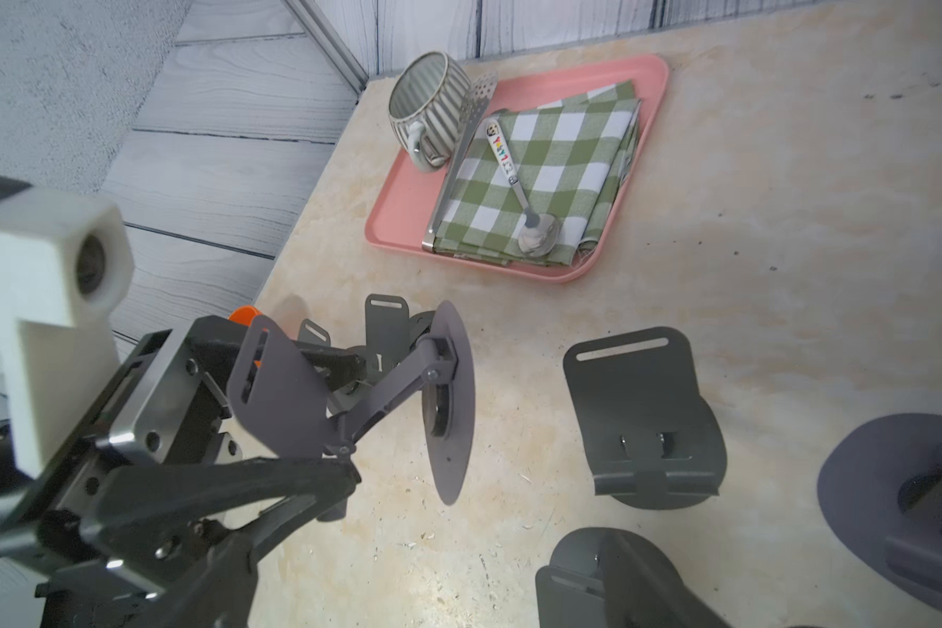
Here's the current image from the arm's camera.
**Question:** Am I closer to the pink tray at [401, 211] or to the green checked cloth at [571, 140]?
**Answer:** closer: the green checked cloth

